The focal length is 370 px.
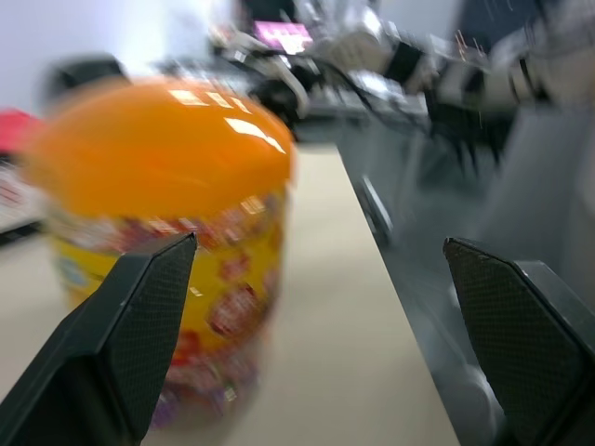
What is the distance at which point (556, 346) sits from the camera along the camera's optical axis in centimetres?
6.1

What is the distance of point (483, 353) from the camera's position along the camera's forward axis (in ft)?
0.270

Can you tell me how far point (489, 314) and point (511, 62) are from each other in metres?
0.381

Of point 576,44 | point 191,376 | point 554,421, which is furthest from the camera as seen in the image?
point 576,44

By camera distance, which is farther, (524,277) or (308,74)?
(308,74)

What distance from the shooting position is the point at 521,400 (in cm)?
6.9

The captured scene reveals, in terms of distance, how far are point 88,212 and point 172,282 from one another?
0.086 meters

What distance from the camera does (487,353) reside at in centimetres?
8.1

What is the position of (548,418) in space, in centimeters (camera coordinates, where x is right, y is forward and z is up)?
(4.4, 6.3, -3.4)

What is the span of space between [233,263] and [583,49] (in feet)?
1.125

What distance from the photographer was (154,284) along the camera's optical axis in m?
0.073

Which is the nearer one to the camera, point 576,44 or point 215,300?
point 215,300

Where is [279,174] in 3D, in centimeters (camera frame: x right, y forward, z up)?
(-0.7, 17.0, 2.3)

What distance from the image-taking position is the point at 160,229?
0.149m

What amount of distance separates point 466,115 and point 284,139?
311 millimetres

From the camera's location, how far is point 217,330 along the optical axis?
0.184 metres

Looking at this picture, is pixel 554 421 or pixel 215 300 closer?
pixel 554 421

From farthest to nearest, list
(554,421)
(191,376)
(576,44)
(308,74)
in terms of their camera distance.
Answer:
(308,74) > (576,44) > (191,376) > (554,421)

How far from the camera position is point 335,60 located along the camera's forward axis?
0.418 metres

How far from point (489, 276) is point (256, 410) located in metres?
0.229

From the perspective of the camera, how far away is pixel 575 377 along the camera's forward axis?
0.188 ft

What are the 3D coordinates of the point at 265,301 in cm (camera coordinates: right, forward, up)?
(-1.6, 19.9, -4.2)

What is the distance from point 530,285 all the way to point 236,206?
0.113 metres
